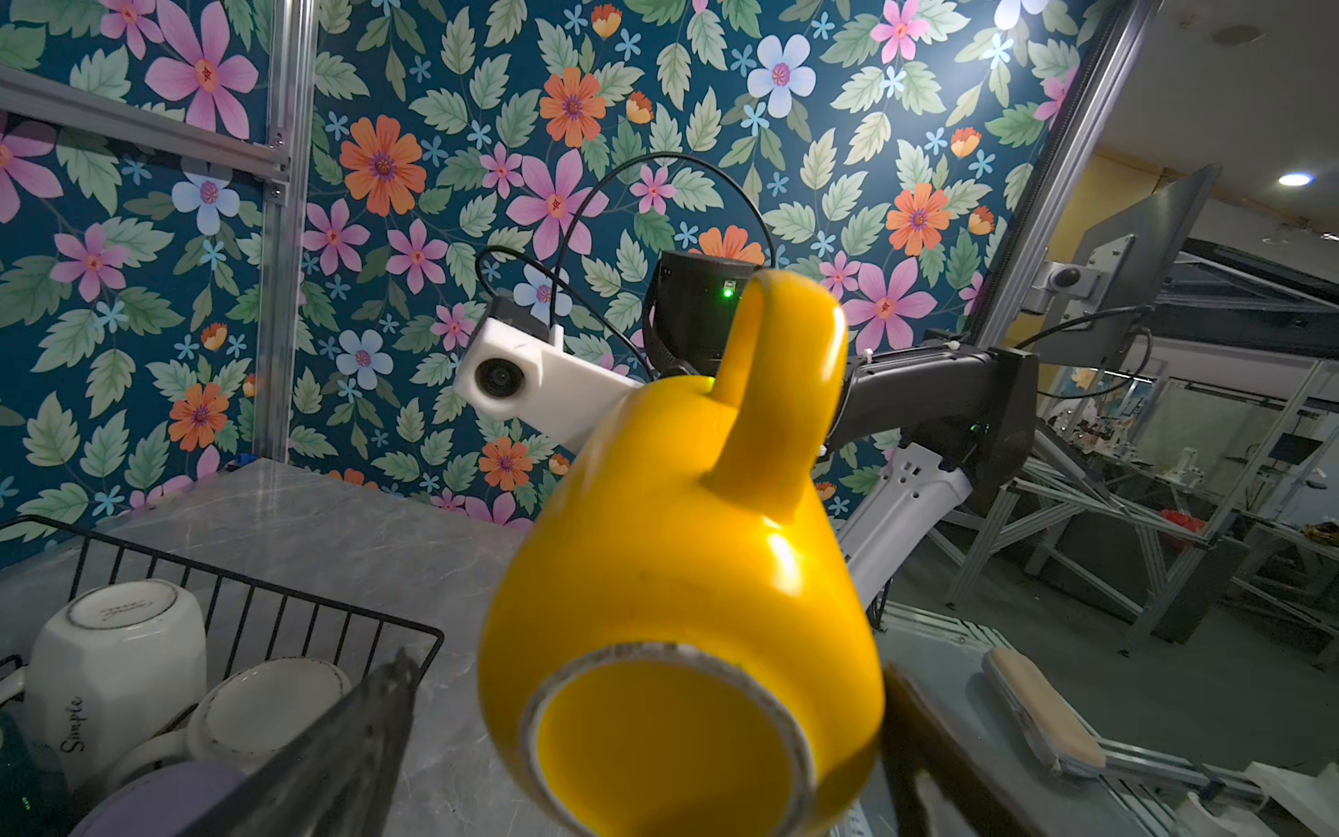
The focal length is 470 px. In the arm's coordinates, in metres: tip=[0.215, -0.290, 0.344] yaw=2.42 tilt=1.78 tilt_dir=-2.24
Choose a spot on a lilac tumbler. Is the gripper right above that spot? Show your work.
Lilac tumbler: at (159, 797)
Going straight down, the gripper lands at: (638, 694)
Gap right in the picture ≈ -0.170 m
Gap up in the picture ≈ 0.081 m, ignoring height (the point only appears below the landing spot because of the viewpoint)
Picture right, in the arm's axes = (cos(yaw), sin(yaw)) = (cos(2.42), sin(2.42)) = (-0.751, 0.661)
Picture up, in the arm's axes = (-sin(yaw), cos(yaw)) = (-0.661, -0.751)
Move = gap right · picture right + gap up · picture up = -0.170 · (-0.751, 0.661) + 0.081 · (-0.661, -0.751) = (0.074, -0.173) m
Target = tip + move = (0.215, -0.290) + (0.074, -0.173) = (0.289, -0.463) m
Length of the move = √(0.074² + (-0.173)²) = 0.188 m
Lined up (within 0.02 m)? 0.188 ≥ 0.02, so no
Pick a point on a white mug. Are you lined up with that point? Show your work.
White mug: at (267, 703)
Going straight down, the gripper lands at: (638, 694)
Gap right in the picture ≈ -0.188 m
Gap up in the picture ≈ 0.169 m
Picture right, in the arm's axes = (cos(yaw), sin(yaw)) = (cos(2.42), sin(2.42)) = (-0.751, 0.661)
Picture up, in the arm's axes = (-sin(yaw), cos(yaw)) = (-0.661, -0.751)
Move = gap right · picture right + gap up · picture up = -0.188 · (-0.751, 0.661) + 0.169 · (-0.661, -0.751) = (0.029, -0.251) m
Target = tip + move = (0.215, -0.290) + (0.029, -0.251) = (0.244, -0.541) m
Length of the move = √(0.029² + (-0.251)²) = 0.253 m
Lined up (within 0.02 m)? 0.253 ≥ 0.02, so no
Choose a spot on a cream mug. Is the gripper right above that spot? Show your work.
Cream mug: at (116, 653)
Going straight down, the gripper lands at: (638, 694)
Gap right in the picture ≈ -0.266 m
Gap up in the picture ≈ 0.157 m
Picture right, in the arm's axes = (cos(yaw), sin(yaw)) = (cos(2.42), sin(2.42)) = (-0.751, 0.661)
Picture up, in the arm's axes = (-sin(yaw), cos(yaw)) = (-0.661, -0.751)
Move = gap right · picture right + gap up · picture up = -0.266 · (-0.751, 0.661) + 0.157 · (-0.661, -0.751) = (0.096, -0.294) m
Target = tip + move = (0.215, -0.290) + (0.096, -0.294) = (0.311, -0.584) m
Length of the move = √(0.096² + (-0.294)²) = 0.309 m
Lined up (within 0.02 m)? 0.309 ≥ 0.02, so no
